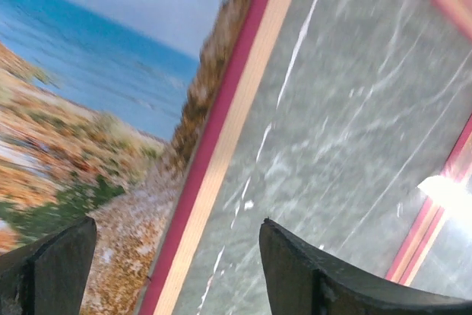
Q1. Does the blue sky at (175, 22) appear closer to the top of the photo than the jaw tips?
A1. yes

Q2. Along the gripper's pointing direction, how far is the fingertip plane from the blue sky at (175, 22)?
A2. ~3.9 in

